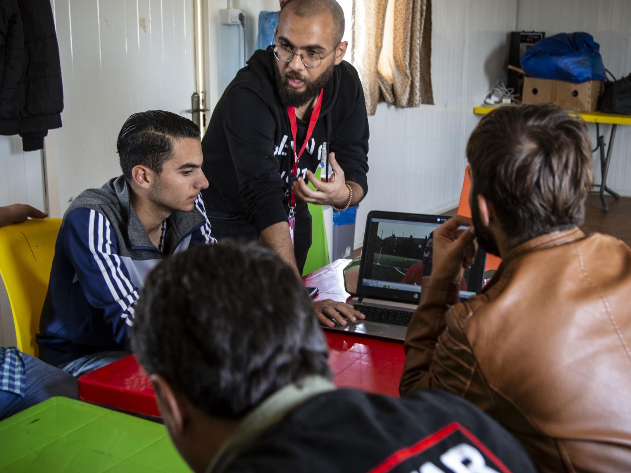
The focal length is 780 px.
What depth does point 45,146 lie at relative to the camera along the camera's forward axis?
11.3 feet

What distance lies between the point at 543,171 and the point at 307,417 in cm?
71

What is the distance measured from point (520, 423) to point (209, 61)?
3.39 m

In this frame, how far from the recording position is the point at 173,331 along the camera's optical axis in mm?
837

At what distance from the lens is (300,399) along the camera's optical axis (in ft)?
2.67

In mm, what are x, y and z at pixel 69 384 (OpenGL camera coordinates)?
(-632, -381, -2003)

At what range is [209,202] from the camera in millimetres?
2768

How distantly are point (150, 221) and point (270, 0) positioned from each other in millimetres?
2679

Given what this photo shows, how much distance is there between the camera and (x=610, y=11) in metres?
7.63

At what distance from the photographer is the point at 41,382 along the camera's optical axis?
78.1 inches

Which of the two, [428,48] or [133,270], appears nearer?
[133,270]

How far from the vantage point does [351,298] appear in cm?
226

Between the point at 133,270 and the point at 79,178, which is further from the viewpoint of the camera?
the point at 79,178

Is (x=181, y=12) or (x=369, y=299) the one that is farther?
(x=181, y=12)

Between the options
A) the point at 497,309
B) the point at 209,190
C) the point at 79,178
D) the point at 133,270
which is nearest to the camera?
the point at 497,309

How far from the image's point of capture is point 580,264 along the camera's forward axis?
122 centimetres

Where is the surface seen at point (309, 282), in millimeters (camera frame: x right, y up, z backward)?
(-20, -148, -2496)

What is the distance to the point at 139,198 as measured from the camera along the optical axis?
219cm

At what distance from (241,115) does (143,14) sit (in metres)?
1.62

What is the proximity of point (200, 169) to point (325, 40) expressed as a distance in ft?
1.97

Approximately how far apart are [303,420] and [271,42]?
383 centimetres

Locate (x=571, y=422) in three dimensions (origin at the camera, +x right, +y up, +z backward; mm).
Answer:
(366, -266, -1114)

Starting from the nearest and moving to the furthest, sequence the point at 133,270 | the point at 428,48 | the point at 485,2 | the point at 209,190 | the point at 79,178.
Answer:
the point at 133,270
the point at 209,190
the point at 79,178
the point at 428,48
the point at 485,2
